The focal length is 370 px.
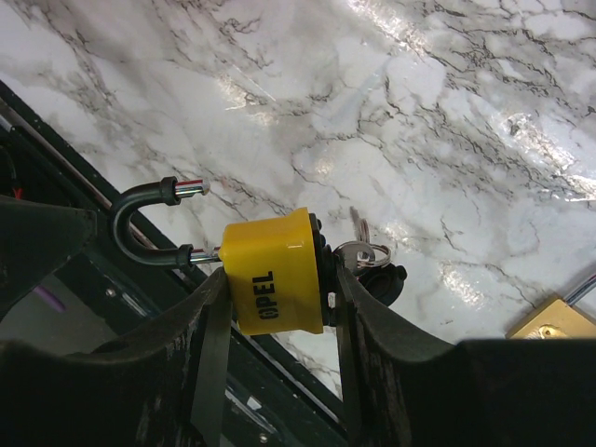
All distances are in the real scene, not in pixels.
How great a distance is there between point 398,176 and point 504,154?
0.073 meters

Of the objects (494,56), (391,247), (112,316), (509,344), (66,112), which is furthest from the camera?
(112,316)

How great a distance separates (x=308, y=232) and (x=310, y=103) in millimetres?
182

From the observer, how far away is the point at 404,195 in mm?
282

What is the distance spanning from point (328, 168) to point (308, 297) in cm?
17.6

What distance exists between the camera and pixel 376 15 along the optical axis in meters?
0.250

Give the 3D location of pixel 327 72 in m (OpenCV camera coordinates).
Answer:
(0.020, -0.114, 0.272)

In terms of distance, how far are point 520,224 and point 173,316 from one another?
25.5 centimetres

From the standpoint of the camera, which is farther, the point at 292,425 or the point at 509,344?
the point at 292,425

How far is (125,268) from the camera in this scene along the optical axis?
0.404 metres

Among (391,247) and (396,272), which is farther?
(391,247)

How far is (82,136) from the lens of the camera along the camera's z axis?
36.6cm

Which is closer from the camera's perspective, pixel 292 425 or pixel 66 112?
pixel 66 112

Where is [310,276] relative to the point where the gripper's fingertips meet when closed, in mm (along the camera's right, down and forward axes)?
(10, -2, -18)

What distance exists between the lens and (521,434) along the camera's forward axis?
0.029 m

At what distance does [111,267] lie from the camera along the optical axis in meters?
0.408

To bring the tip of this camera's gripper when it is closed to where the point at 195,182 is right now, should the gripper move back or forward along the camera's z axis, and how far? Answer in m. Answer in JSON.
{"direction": "back", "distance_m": 0.019}

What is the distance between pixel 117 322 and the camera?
43.1 cm

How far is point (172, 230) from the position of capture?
365 mm

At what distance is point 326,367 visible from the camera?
0.356 m

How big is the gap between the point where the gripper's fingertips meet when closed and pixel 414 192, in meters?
0.165

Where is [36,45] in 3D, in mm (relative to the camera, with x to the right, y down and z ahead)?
(-256, -175, 350)

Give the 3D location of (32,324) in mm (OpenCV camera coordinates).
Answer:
(-366, 135, 492)

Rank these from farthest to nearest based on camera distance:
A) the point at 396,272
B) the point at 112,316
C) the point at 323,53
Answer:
the point at 112,316 > the point at 323,53 > the point at 396,272

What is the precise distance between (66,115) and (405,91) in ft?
1.078

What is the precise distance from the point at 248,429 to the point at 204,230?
239 millimetres

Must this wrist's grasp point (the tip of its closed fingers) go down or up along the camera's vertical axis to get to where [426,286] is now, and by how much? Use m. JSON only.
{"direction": "down", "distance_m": 0.030}
